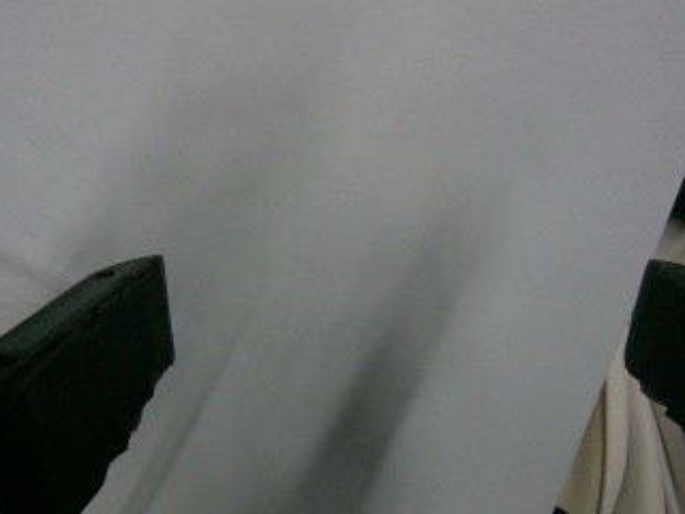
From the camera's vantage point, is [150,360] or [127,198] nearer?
[150,360]

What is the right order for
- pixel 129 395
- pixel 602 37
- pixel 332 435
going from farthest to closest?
pixel 602 37 → pixel 332 435 → pixel 129 395

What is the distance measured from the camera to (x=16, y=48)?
0.578ft

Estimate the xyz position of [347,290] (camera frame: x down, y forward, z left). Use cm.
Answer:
(1.2, 17.1, -0.2)

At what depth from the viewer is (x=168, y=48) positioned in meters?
0.179

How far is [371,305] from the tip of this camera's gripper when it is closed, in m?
0.059

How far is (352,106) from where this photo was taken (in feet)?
0.591

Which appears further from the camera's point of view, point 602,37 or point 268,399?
point 602,37

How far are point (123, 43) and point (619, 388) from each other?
0.801 ft

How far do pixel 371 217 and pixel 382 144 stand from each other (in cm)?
2.9

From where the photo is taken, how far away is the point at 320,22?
0.184 meters

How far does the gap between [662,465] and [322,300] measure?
6.21 inches

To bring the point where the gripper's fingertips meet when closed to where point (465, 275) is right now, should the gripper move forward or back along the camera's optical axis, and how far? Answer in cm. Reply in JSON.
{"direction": "forward", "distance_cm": 6.1}

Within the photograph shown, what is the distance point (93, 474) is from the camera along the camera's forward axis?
7.0cm

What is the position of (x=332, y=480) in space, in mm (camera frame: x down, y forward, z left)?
(78, 162, 3)

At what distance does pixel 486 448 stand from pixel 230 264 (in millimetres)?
115

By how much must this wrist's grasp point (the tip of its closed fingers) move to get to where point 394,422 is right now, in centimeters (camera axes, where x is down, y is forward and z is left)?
(5.2, 5.3, -0.6)

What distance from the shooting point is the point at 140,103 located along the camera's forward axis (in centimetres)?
17.6

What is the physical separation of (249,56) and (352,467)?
0.518ft

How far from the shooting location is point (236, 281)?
0.556 ft

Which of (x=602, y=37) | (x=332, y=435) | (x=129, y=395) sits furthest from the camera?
(x=602, y=37)

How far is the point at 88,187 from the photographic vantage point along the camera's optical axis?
0.171 metres

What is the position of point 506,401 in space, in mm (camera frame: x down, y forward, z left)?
(53, 169, -60)

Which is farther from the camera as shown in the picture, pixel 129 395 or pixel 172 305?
pixel 172 305

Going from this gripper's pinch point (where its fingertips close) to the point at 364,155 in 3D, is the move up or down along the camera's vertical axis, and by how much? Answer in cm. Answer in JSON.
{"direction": "up", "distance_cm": 4.6}

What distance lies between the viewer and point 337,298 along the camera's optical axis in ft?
0.559

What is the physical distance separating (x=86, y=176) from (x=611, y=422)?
227 millimetres
